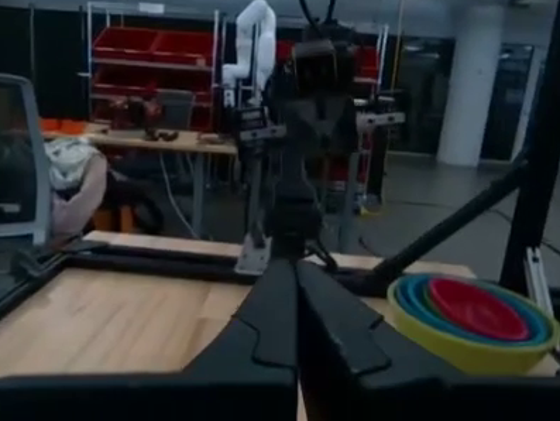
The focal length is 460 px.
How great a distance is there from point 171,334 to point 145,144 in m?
2.236

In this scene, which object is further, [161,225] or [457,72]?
[457,72]

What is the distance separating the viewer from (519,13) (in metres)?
4.976

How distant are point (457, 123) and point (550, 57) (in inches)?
194.21

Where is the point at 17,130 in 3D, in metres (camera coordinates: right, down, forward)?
(-1.033, -0.313, 1.748)

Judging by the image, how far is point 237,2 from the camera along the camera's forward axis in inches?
183.30

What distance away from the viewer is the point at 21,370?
48.3 cm

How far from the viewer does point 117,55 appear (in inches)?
146.40

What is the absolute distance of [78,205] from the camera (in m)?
1.864

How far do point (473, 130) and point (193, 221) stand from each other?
365.4cm

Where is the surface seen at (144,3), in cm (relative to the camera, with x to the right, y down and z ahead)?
(-133.4, -203.1, 440.6)

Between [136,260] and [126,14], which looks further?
[126,14]

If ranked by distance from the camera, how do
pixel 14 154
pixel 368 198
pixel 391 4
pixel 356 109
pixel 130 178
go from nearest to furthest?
1. pixel 356 109
2. pixel 14 154
3. pixel 130 178
4. pixel 368 198
5. pixel 391 4

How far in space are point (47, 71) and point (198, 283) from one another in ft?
13.755

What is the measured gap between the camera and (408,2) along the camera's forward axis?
498.3 centimetres

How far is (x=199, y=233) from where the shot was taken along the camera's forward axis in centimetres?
309.4

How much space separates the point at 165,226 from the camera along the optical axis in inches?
123.00

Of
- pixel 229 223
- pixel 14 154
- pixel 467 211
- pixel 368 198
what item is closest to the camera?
pixel 467 211

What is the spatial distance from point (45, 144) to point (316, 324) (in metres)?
2.113

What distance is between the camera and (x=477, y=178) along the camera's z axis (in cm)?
515.3

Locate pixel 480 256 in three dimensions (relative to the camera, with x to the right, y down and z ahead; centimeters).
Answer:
(143.4, 32.9, 332.1)

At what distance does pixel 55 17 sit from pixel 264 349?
4.893 m

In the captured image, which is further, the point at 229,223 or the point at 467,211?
the point at 229,223
